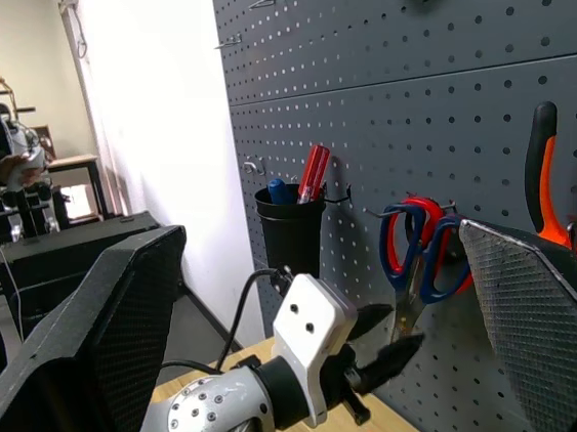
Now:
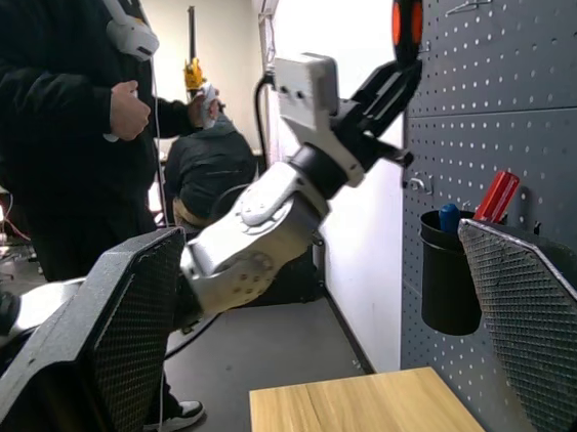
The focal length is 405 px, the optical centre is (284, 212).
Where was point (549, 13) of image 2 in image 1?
[329, 10]
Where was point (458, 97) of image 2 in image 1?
[272, 84]
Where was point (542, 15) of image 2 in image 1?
[324, 11]
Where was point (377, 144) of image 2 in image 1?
moved
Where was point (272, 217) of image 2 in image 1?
moved
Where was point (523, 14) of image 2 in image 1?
[310, 10]
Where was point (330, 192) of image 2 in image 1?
moved
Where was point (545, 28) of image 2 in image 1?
[328, 21]
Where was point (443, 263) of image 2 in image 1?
[280, 232]
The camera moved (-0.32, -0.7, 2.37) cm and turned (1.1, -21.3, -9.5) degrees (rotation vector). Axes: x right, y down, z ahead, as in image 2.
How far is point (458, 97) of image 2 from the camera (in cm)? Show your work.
Match in image 1: (272, 84)
Lens distortion: small
Without the rotation = (272, 84) rotated by (-1.1, 21.3, 9.5) degrees = (450, 97)
Disparity in x = 450 - 458 = -8 px, too small to triangulate
Estimated depth ≈ 52.1 cm
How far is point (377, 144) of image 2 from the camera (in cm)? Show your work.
Match in image 1: it moved, so can't triangulate
Estimated depth ≈ 31.9 cm
